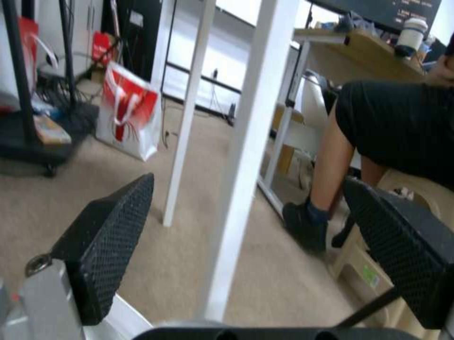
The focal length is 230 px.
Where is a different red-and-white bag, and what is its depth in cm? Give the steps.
Location: (128, 125)
Endpoints: (100, 106), (160, 116)
Apparent span = sqrt((160 - 100)^2 + (116 - 106)^2) = 61 px
Real span ≈ 31.3 cm
Distance = focal length * real span / apparent span = 230 * 31.3 / 61 = 118.0 cm
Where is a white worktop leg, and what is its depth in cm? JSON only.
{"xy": [276, 15], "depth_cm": 23.9}
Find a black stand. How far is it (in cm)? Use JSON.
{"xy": [21, 144], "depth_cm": 82.6}
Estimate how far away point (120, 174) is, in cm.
107.1
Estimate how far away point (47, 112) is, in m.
1.053
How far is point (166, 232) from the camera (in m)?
0.851
